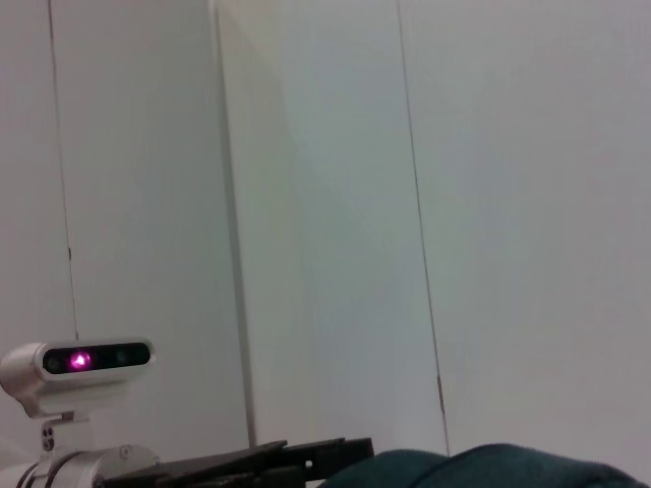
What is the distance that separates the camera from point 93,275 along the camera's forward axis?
127.8 cm

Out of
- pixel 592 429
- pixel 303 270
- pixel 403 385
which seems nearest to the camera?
pixel 592 429

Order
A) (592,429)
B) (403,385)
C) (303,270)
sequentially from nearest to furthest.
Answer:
(592,429), (403,385), (303,270)

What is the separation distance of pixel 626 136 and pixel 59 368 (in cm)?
43.3

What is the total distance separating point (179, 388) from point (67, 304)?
290mm

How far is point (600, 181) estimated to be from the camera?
0.51 meters

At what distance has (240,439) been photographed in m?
1.37

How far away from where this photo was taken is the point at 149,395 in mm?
1307

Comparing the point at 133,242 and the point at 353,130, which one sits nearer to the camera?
the point at 353,130

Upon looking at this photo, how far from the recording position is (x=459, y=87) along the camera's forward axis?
659 mm

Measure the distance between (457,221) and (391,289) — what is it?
17.2 centimetres

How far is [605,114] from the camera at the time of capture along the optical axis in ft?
1.64

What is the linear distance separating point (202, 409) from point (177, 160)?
0.55 metres

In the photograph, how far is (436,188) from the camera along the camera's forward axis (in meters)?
0.71

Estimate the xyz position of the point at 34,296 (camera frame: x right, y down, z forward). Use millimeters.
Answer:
(-594, 100, 1238)

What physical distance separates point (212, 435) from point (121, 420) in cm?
19.2

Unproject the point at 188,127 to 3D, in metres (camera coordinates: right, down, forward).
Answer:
(-0.318, -0.263, 1.366)

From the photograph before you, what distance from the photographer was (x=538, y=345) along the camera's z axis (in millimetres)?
590

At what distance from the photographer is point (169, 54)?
1.36 meters

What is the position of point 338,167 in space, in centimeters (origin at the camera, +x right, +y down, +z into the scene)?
(0.9, -11.9, 92.0)

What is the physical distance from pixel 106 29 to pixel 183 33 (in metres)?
0.16

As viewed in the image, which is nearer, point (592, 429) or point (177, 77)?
point (592, 429)

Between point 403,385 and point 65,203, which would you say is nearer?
point 403,385
